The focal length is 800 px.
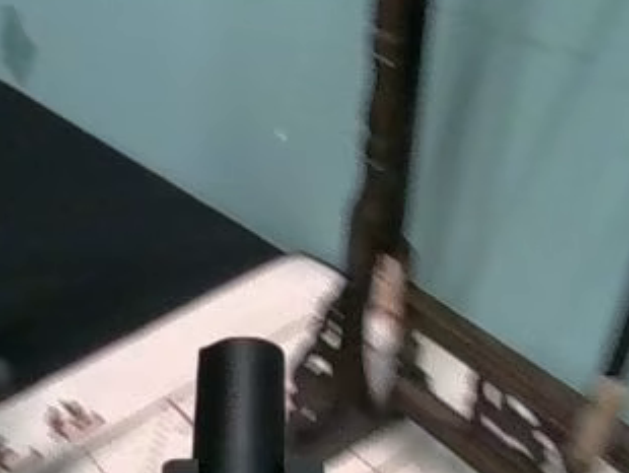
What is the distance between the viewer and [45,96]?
67.8cm

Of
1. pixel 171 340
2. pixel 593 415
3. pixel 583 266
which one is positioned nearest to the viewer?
pixel 593 415

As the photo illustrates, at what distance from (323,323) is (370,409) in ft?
0.201

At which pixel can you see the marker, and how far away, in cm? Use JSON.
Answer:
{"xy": [240, 455], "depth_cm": 15.9}

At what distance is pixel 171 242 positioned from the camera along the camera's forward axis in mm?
514

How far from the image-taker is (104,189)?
22.17 inches

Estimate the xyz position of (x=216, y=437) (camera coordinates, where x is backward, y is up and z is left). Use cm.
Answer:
(-16.1, -4.1, 2.0)

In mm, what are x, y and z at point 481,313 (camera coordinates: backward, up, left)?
(-432, -40, -86)

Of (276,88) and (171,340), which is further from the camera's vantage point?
(276,88)

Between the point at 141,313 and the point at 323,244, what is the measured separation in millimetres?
120

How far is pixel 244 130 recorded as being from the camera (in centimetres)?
50.6

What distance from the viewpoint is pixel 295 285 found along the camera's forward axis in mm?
481

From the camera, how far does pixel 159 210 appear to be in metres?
0.543

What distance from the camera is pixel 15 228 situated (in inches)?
20.52

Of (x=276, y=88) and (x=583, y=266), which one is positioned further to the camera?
(x=276, y=88)

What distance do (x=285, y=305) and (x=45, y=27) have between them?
33.8 cm

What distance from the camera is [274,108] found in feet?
1.572
